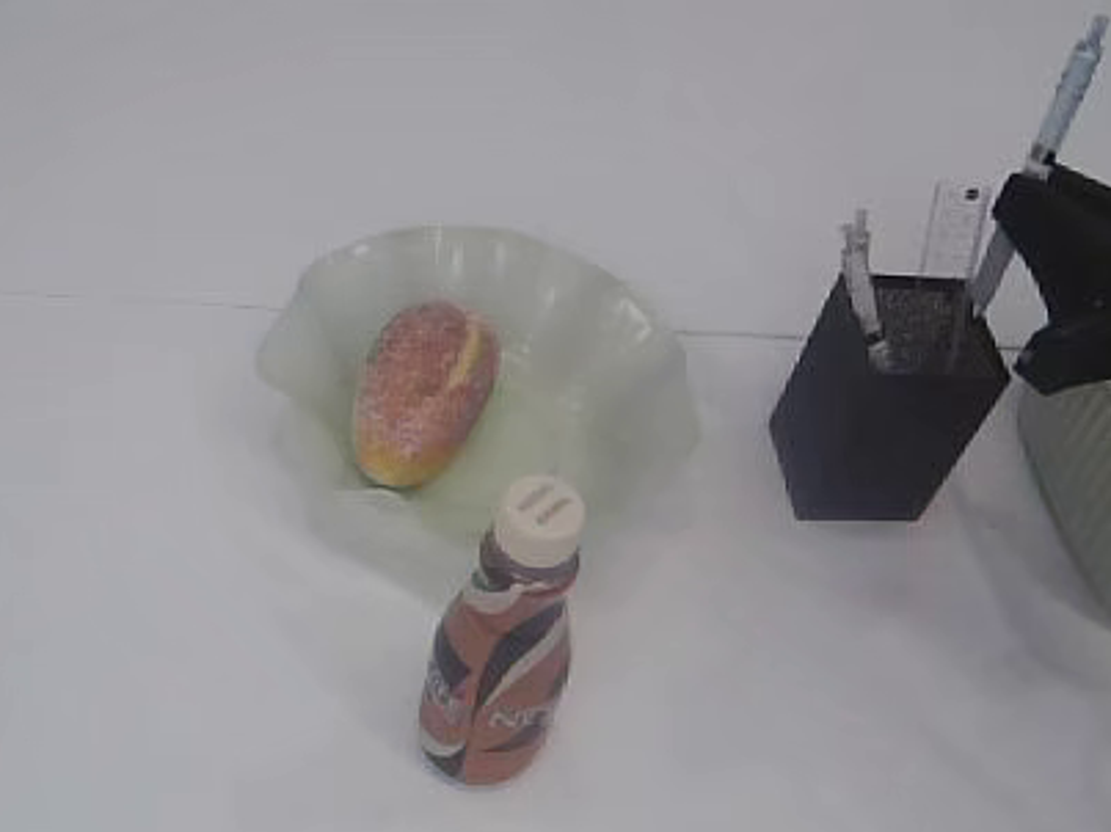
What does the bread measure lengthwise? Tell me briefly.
Somewhere around 3.8 inches.
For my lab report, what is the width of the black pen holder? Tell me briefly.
Looks like 3.6 inches.
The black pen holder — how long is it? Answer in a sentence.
It measures roughly 5.2 inches.
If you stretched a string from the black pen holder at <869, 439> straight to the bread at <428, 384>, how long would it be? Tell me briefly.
Around 8.6 inches, point to point.
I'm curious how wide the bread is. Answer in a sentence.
It measures about 2.4 inches.
